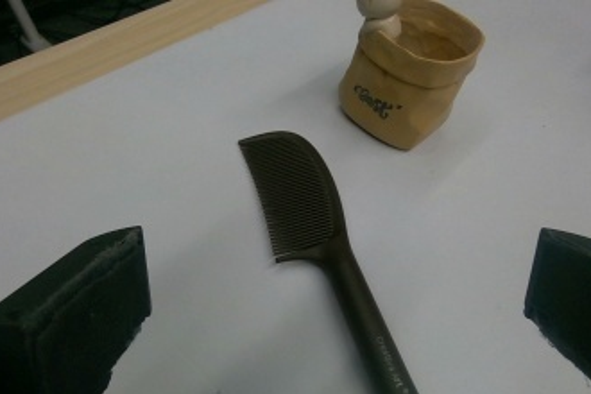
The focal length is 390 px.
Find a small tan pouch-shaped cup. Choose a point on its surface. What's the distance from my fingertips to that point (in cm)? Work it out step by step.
Where the fingertips would meet: at (335, 240), depth ≈ 11.4 cm
Small tan pouch-shaped cup: at (409, 74), depth ≈ 24.1 cm
Forward = object depth − fingertip depth = 24.1 − 11.4 = 12.7 cm
Right of the fingertips ≈ 5.6 cm
Down from the fingertips ≈ -9.5 cm
Total distance = √(forward² + right² + down²) = √(12.7² + 5.6² + (-9.5)²) = 16.8 cm
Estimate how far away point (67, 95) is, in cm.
29.9
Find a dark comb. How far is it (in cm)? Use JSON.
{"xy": [326, 249], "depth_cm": 22.9}
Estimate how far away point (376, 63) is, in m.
0.251
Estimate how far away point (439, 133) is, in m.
0.307
